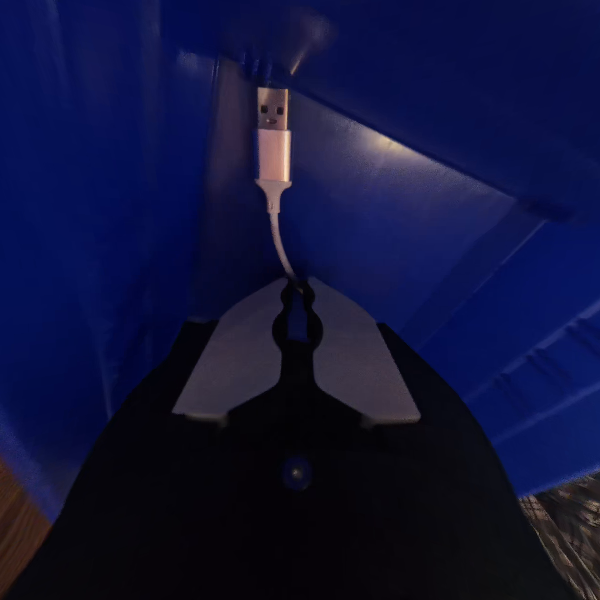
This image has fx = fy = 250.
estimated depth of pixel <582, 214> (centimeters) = 12.2
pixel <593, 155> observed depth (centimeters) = 8.2
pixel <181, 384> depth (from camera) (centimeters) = 7.1
